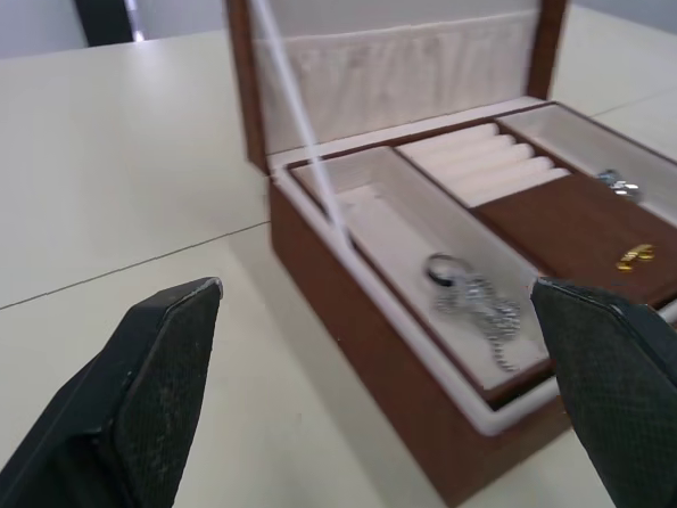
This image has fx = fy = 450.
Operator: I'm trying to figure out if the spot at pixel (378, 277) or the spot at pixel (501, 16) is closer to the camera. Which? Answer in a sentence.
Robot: It looks like the spot at pixel (378, 277) is nearer.
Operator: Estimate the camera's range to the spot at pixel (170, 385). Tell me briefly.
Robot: 3 in from the camera.
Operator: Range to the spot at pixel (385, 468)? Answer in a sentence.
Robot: Its depth is about 7 in.
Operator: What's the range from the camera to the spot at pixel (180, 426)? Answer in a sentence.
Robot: It's 3 in away.
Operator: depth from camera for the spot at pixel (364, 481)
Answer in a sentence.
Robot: I'd say 7 in.
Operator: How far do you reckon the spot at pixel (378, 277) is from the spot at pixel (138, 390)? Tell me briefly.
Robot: 5 in or so.
